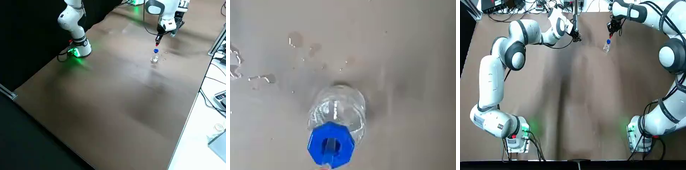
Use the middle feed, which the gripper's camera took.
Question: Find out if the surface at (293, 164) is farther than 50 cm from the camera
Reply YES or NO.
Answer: NO

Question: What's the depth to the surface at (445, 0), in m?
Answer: Approx. 0.290 m

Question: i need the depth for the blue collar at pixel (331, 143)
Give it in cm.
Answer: Approx. 22.0 cm

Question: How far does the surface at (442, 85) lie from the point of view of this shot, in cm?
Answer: Approx. 30.7 cm

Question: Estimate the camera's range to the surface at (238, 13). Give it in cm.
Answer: Approx. 30.8 cm

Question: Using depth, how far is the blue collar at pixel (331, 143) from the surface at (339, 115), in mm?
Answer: Approx. 28 mm

